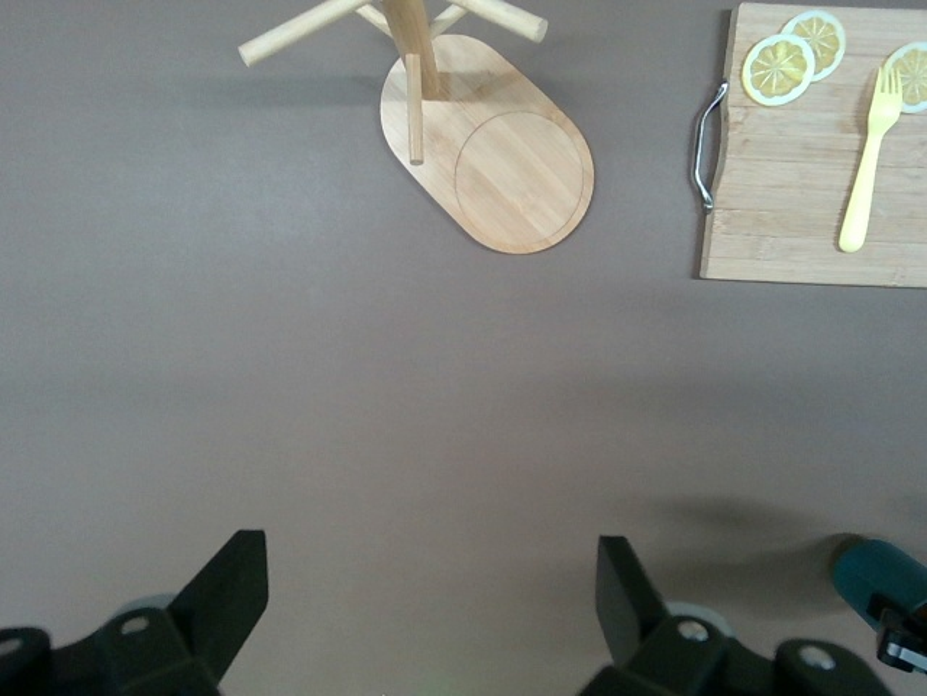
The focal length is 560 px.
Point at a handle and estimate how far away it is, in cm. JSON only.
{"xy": [855, 228], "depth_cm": 51.8}
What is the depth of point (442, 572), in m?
0.611
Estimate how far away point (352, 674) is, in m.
0.638
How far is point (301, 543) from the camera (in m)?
0.605
